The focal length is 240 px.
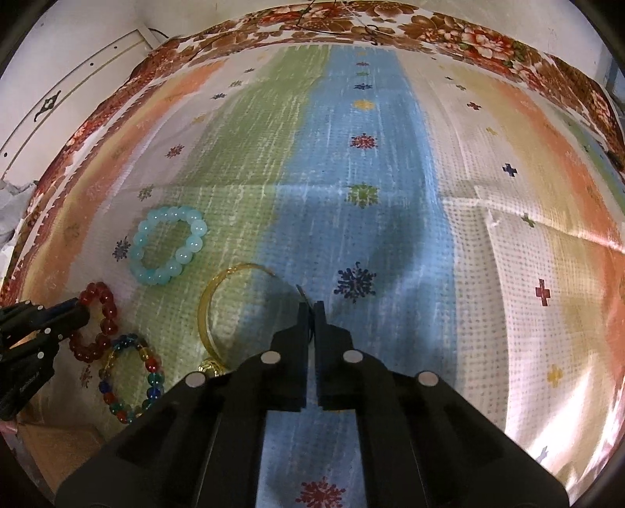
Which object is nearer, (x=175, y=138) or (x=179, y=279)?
(x=179, y=279)

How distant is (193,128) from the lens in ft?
0.743

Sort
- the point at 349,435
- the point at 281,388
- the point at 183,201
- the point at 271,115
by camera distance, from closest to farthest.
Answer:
the point at 281,388 → the point at 349,435 → the point at 183,201 → the point at 271,115

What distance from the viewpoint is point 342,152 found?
6.80 inches

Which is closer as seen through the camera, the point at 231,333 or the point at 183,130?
the point at 231,333

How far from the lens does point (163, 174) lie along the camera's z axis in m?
0.192

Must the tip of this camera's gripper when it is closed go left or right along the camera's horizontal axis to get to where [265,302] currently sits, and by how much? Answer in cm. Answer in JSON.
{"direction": "left", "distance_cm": 2.6}

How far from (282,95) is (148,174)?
17.5 centimetres

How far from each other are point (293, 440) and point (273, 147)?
204 mm

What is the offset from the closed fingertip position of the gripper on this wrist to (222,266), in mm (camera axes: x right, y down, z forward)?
(-56, -28, 10)

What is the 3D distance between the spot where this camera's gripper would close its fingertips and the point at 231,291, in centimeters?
5.0

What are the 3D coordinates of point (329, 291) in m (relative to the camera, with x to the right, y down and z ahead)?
(0.009, 0.020, 0.125)

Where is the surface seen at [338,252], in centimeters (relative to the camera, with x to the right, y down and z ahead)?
(1.4, 0.0, 13.4)

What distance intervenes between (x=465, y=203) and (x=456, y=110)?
0.497 ft

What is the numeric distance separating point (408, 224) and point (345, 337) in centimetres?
8.1

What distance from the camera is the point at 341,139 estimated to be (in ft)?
0.595

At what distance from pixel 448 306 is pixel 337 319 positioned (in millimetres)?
60

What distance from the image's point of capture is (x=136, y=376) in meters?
0.109

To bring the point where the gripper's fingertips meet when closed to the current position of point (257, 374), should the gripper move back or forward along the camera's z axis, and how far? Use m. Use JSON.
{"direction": "back", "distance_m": 0.061}

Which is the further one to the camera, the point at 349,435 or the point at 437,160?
the point at 437,160

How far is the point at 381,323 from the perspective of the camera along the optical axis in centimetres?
11.3

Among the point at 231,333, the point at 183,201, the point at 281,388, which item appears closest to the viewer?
the point at 281,388

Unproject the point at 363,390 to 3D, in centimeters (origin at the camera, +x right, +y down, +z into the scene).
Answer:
(1.5, 4.2, 6.3)

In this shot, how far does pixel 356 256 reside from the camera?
0.132 m

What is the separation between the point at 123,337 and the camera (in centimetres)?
12.2

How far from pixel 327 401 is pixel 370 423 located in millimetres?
19

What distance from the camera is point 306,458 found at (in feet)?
0.273
